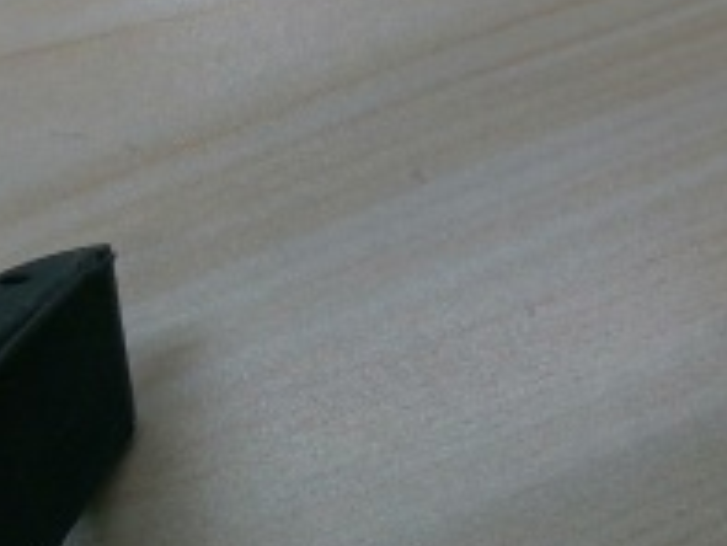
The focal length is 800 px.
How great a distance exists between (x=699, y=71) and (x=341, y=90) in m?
0.064

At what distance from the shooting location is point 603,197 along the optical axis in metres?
0.129

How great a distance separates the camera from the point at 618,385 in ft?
0.383

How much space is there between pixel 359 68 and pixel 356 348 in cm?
5.2

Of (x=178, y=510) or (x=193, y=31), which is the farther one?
(x=193, y=31)

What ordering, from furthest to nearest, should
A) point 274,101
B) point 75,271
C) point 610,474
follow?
1. point 274,101
2. point 610,474
3. point 75,271

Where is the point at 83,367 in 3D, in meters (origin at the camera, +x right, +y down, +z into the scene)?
(-0.028, 0.009, 0.086)

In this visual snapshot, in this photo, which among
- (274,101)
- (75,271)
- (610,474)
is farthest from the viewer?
(274,101)

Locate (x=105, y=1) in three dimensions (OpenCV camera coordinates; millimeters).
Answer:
(-49, -52, 154)

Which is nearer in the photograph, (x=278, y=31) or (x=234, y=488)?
(x=234, y=488)

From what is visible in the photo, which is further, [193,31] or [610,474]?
[193,31]

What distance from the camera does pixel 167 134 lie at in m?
0.141

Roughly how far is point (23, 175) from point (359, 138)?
2.24 inches

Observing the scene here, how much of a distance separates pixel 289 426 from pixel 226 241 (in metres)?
0.032

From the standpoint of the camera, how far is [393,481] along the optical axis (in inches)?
4.52

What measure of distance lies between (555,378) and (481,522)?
2.3 cm

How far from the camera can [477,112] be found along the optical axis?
137mm

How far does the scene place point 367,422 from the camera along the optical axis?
0.119m

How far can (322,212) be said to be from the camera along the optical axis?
0.132 metres

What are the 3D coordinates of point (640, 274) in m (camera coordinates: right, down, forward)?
(0.044, 0.000, 0.123)

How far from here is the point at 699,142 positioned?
0.131 m

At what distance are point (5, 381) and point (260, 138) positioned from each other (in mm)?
74

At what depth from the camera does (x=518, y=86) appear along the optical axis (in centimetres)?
13.8
